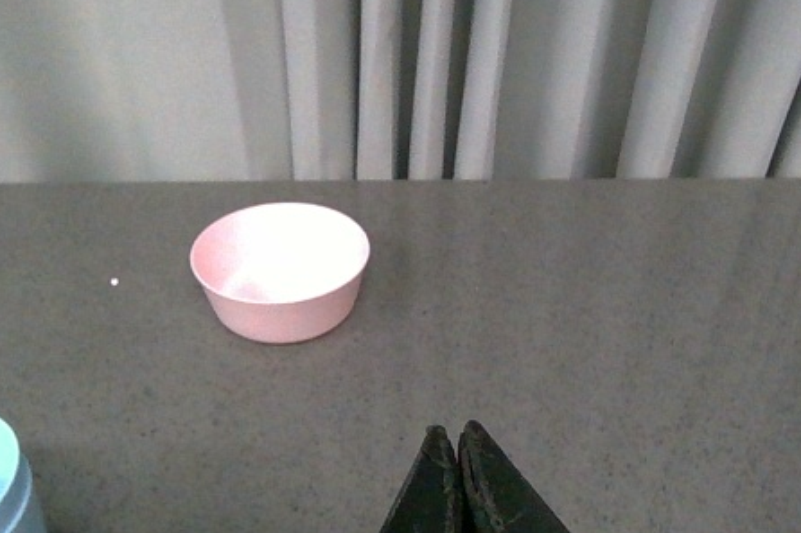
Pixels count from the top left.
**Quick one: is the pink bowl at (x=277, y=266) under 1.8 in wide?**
No

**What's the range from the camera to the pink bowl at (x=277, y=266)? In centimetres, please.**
Somewhere near 53 cm.

